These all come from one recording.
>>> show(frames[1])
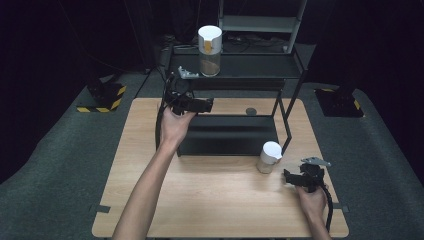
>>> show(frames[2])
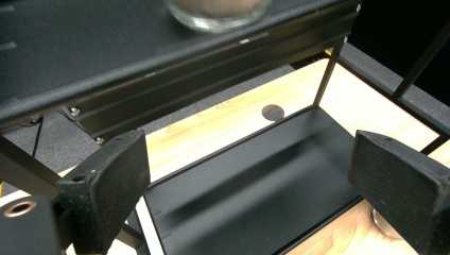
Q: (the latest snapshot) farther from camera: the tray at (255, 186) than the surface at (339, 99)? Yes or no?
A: no
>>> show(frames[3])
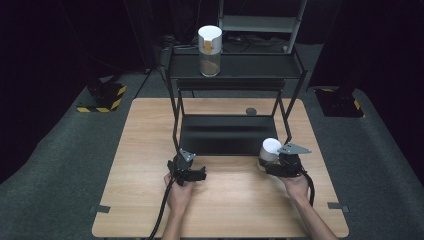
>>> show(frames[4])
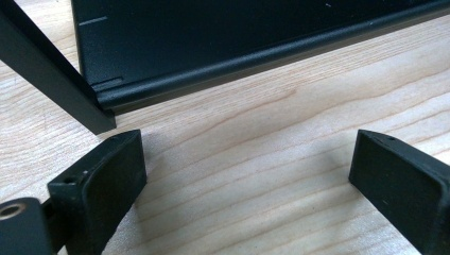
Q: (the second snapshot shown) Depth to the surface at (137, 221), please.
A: 0.350 metres
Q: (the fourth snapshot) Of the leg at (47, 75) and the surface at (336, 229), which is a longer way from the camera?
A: the surface at (336, 229)
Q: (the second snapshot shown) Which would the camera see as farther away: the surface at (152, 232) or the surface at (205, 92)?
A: the surface at (152, 232)
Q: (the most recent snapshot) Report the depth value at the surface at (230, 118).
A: 0.131 metres
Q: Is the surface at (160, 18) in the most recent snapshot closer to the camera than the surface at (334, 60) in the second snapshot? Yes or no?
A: yes
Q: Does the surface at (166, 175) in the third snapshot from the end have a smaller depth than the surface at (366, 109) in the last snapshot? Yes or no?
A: no
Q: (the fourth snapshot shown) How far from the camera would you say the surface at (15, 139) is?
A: 0.127 metres
